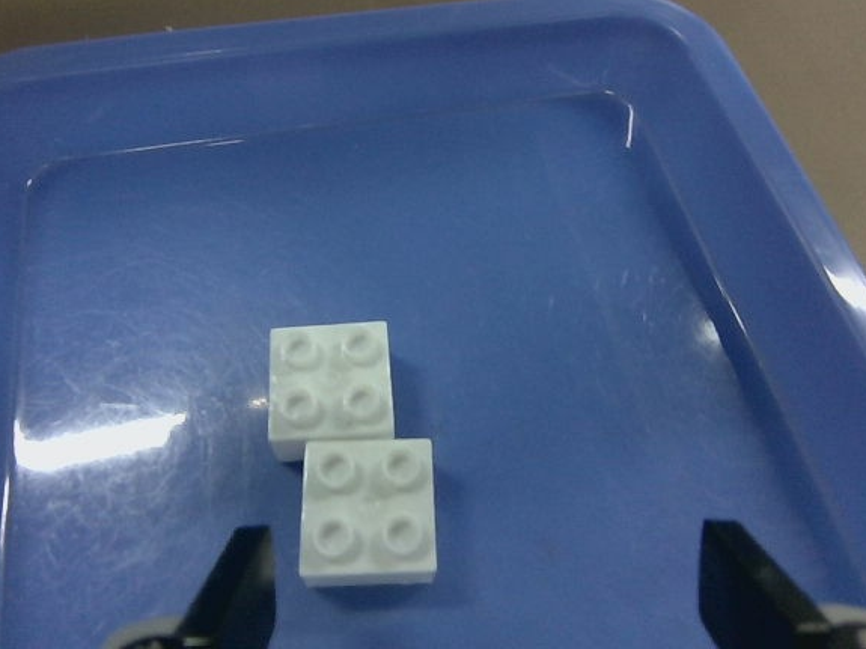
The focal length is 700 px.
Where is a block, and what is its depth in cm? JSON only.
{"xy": [369, 490], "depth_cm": 17.2}
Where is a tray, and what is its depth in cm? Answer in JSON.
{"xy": [646, 344], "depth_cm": 21.7}
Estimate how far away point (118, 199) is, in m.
0.23
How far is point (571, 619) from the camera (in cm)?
17.7
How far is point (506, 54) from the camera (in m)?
0.25
